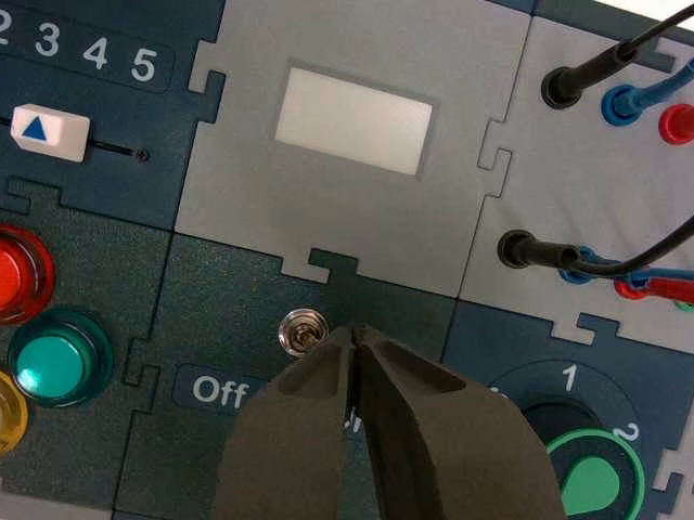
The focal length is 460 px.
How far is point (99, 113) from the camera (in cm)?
14.7
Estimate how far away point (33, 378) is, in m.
0.145
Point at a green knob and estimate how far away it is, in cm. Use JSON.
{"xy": [593, 478], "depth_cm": 14.9}
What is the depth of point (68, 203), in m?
0.149
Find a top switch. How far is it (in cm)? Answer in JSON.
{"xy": [303, 334], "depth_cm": 15.8}
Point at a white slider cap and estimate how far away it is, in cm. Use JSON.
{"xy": [50, 133], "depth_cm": 13.3}
